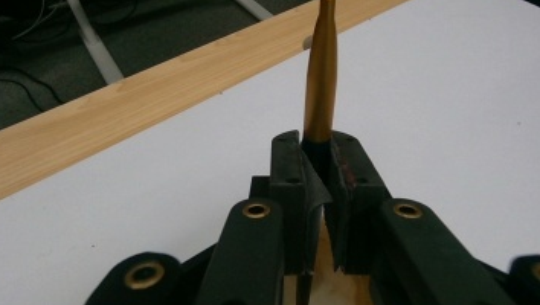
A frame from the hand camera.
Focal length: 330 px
- farther from camera: the surface at x=366, y=107 than the surface at x=449, y=31? Write 1 for yes and 0 for no.
- 0
- Hey, which is nearer the camera, the surface at x=12, y=102 or the surface at x=244, y=20? Tell me briefly.
- The surface at x=12, y=102 is closest.
- Measured from the camera, is the surface at x=388, y=101 farther than the surface at x=278, y=195? Write 1 for yes and 0 for no.
- 1
